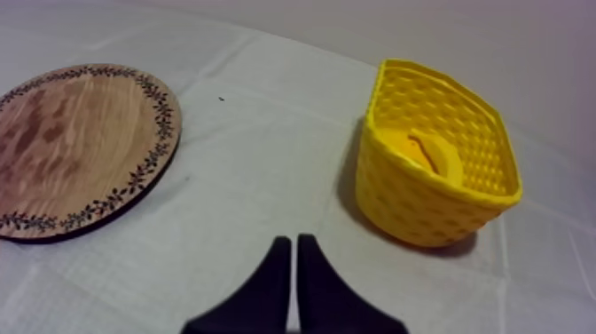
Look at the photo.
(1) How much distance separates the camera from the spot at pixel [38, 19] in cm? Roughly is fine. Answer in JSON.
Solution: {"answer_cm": 51}
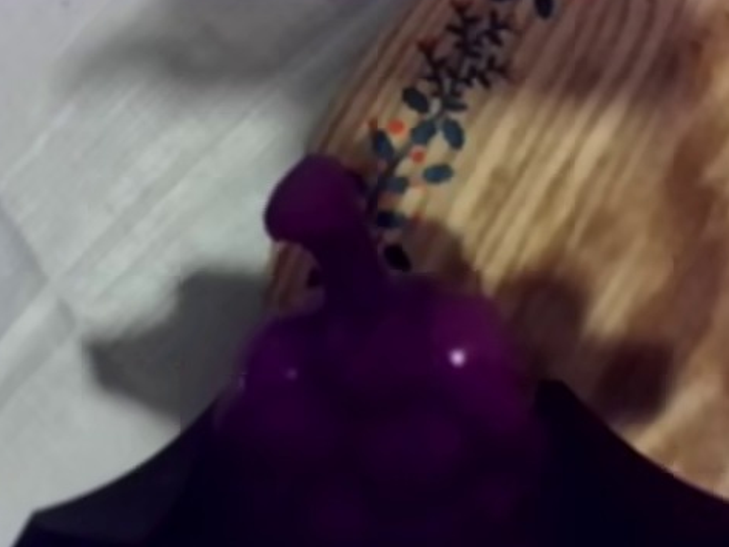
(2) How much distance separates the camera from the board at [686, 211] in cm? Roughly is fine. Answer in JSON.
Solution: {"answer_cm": 14}
